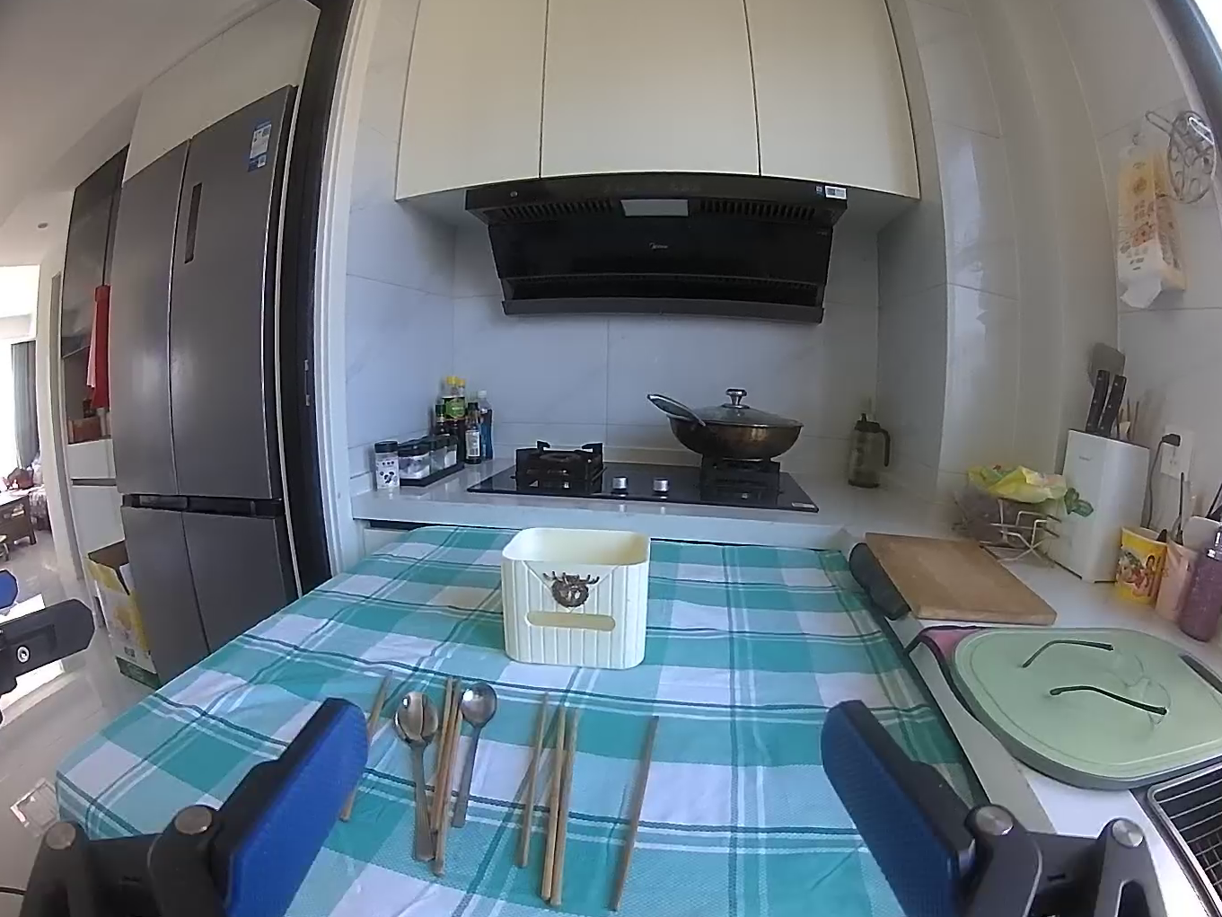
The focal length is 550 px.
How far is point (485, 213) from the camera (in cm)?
116.4
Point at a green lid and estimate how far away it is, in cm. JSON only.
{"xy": [1048, 725], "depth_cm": 32.3}
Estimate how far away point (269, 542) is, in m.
1.161
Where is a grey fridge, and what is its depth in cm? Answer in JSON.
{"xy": [195, 246], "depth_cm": 99.9}
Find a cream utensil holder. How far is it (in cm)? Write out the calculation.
Position in the image: (574, 587)
Edge pixels: (503, 594), (646, 601)
Apparent size = sqrt((646 - 503)^2 + (601 - 594)^2) = 143 px
Real size ≈ 15.6 cm
Distance from the camera = focal length * real size / apparent size = 550 * 15.6 / 143 = 60.0 cm
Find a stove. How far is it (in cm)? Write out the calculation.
Position in the image: (544, 470)
Edge pixels: (513, 467), (796, 483)
Apparent size = sqrt((796 - 513)^2 + (483 - 467)^2) = 283 px
Real size ≈ 69.9 cm
Distance from the camera = focal length * real size / apparent size = 550 * 69.9 / 283 = 135.8 cm
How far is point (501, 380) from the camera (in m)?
1.594
